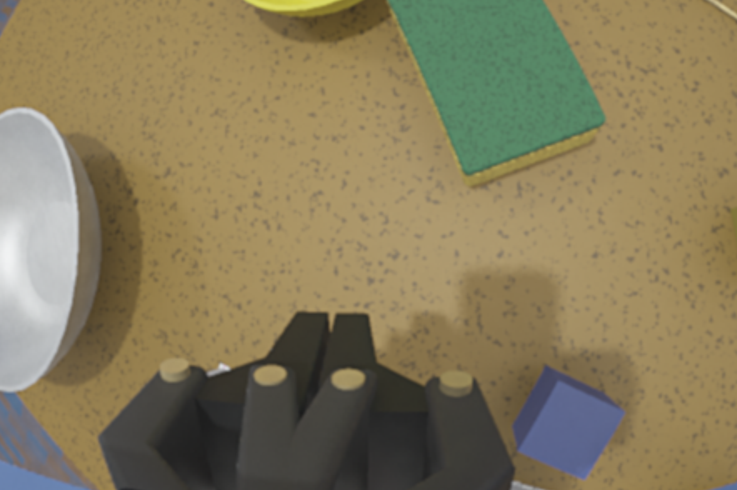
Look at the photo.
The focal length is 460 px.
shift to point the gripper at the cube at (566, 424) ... 8.9 cm right / 7.4 cm down
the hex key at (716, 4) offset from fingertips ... 21.1 cm right / 13.3 cm up / 15.0 cm forward
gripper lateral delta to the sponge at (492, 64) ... 6.0 cm right
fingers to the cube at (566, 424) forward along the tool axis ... 6.6 cm
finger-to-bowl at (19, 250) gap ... 33.3 cm
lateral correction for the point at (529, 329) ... right
